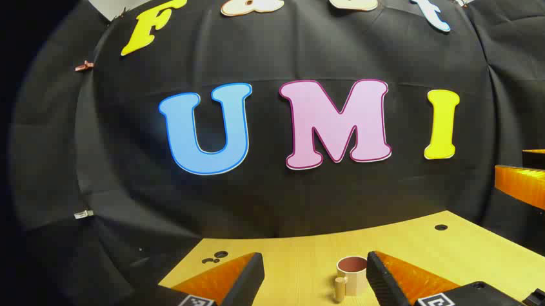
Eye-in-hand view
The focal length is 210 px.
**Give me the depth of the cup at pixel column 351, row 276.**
I'd say 34.0 centimetres.

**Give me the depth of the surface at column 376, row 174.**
I'd say 64.5 centimetres.

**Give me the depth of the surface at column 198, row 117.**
I'd say 65.5 centimetres.

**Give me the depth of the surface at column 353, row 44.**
I'd say 58.9 centimetres.

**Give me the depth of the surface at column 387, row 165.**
I'd say 63.5 centimetres.

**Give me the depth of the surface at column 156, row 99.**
I'd say 66.0 centimetres.

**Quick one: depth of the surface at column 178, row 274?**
49.8 centimetres.

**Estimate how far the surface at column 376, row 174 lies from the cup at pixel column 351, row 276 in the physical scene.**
That's roughly 42.5 centimetres.

